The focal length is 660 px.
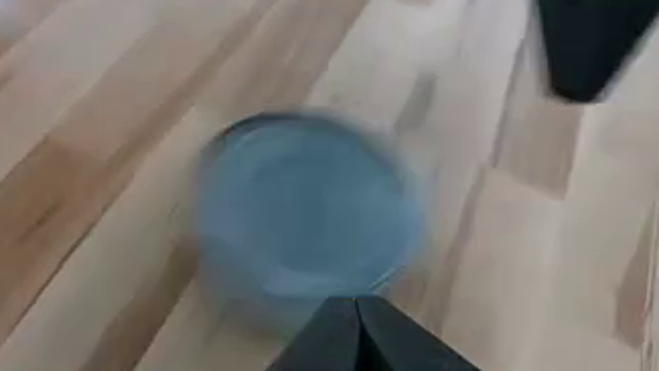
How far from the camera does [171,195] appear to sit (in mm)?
269

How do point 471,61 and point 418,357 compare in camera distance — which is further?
point 471,61

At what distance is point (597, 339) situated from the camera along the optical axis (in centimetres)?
27.1

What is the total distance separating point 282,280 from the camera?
0.25 m

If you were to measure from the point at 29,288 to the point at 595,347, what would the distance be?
0.727ft

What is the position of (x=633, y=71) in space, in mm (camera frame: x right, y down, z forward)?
(177, -66, 394)

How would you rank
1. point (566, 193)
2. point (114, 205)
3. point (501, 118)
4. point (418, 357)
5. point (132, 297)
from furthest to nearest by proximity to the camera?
point (501, 118) > point (566, 193) > point (114, 205) > point (132, 297) > point (418, 357)

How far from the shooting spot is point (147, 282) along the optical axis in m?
0.24

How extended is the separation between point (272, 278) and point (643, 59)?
0.929 ft

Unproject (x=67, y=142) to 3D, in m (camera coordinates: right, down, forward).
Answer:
(-0.111, -0.018, 0.275)

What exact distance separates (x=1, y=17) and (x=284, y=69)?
0.14 m

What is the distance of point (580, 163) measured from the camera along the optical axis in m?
0.34

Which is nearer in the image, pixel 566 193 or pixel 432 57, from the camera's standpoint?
pixel 566 193

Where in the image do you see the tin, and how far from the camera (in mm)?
(307, 221), 269 mm

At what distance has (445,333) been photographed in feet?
0.84

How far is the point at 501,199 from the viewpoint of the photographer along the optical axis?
30.8cm

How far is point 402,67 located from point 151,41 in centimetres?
13.0

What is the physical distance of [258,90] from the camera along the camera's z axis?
319 millimetres
